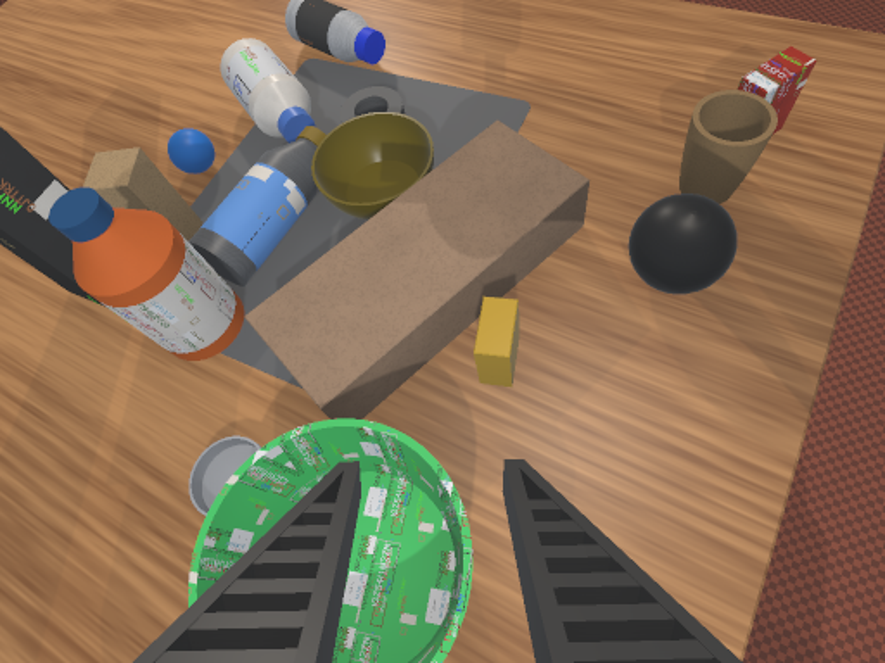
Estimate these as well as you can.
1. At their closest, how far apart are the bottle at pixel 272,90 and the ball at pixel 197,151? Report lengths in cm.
roughly 4.3 cm
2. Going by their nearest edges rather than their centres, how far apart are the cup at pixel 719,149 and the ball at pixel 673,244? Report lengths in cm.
roughly 2.8 cm
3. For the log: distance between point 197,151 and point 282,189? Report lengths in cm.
roughly 11.8 cm
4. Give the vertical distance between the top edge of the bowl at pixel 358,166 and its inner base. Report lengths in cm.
roughly 3.7 cm
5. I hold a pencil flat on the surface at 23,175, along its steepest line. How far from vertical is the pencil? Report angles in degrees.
roughly 0°
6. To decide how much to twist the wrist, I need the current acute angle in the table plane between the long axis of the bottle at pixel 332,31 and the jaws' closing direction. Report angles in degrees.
roughly 40°
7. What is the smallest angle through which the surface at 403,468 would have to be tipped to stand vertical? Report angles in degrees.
roughly 12°
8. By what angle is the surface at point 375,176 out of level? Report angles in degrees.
roughly 0°
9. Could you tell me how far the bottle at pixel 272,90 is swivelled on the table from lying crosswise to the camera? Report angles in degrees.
roughly 56°
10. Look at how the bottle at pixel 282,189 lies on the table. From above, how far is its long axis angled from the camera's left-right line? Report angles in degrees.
roughly 60°
